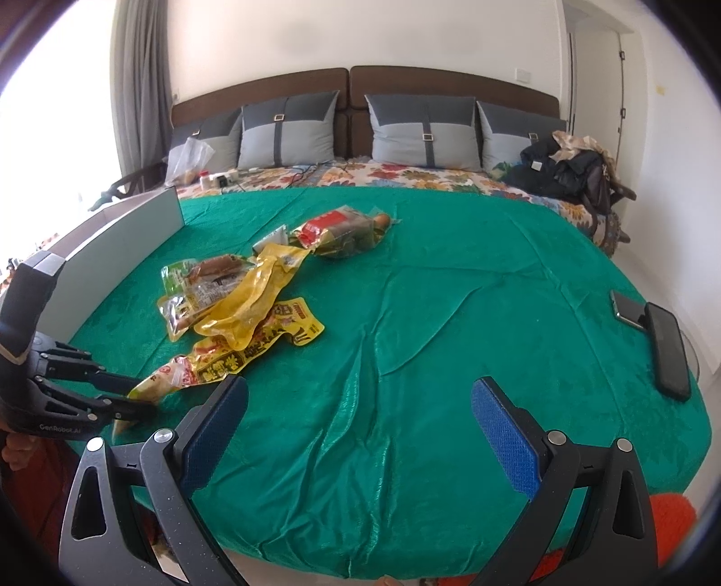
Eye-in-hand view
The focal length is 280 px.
> Looking at this photo, what's the depth of the surface at (287, 367)? No need to be exact.
231 mm
> What's the length of the vector from the surface at (350, 487) to the surface at (411, 78)? No need to be exact.
1677 mm
> Looking from the camera, how much further away is the surface at (411, 78) than the surface at (306, 367)? No need to be exact.
908 mm
> Estimate the camera's range to the surface at (241, 153). No need to be exact.
1331 mm
> In this picture, how far from the camera is the surface at (350, 487)? No need to be exact.
149 mm
> How much distance separates the camera from the surface at (291, 102)? No need to be exact.
1195 mm
> Could you tell me how far apart the surface at (287, 367) and the surface at (306, 367) really are? No need to be exact.
16 mm
> In three-dimensional space, how far apart are the surface at (291, 102) and the surface at (241, 153)? No need to be exact.
407 mm
